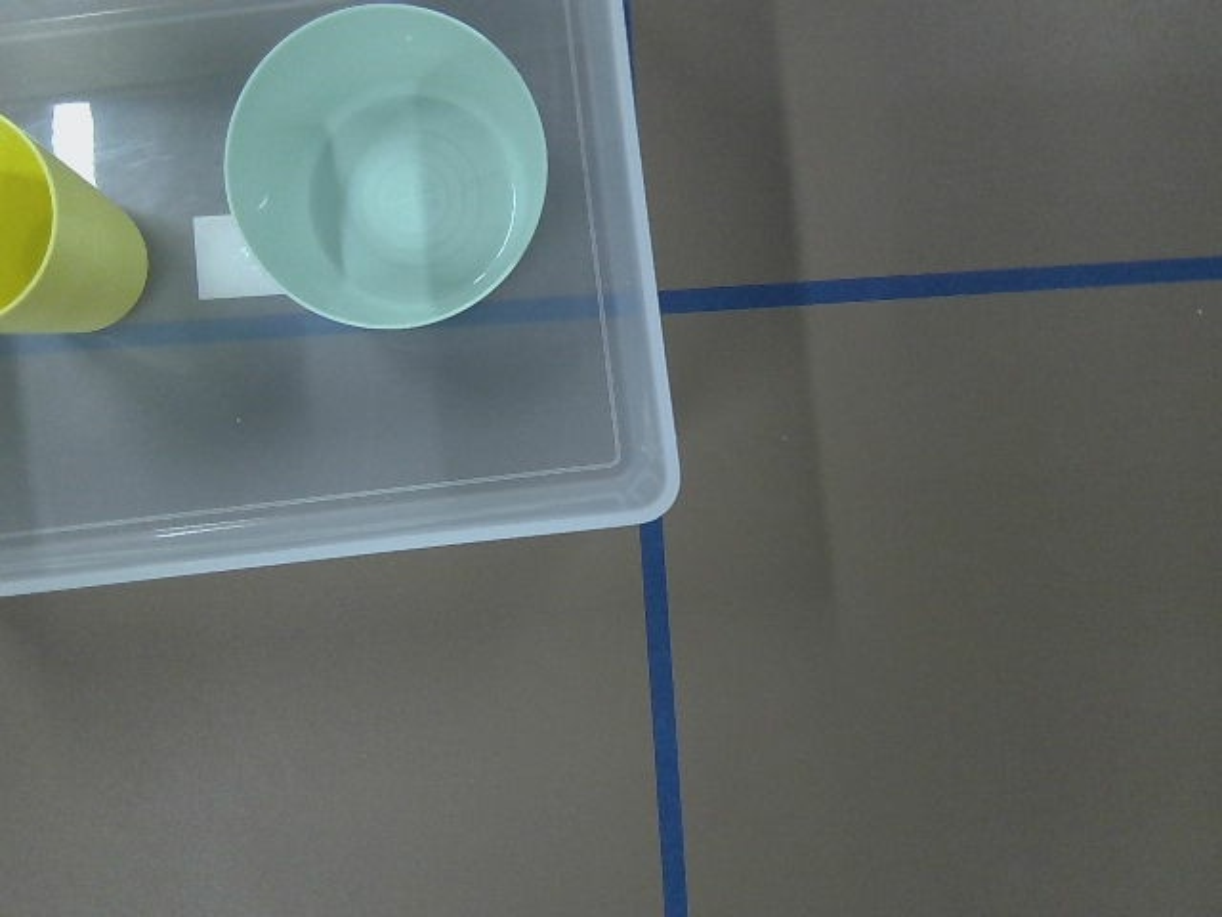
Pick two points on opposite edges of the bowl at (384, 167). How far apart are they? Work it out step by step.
Physical span ≈ 12.0 cm
Edges: (224, 167), (547, 167)
Span in the image = 547 − 224 = 323 px
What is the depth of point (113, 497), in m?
0.376
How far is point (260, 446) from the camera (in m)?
0.376
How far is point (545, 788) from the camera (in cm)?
38.0
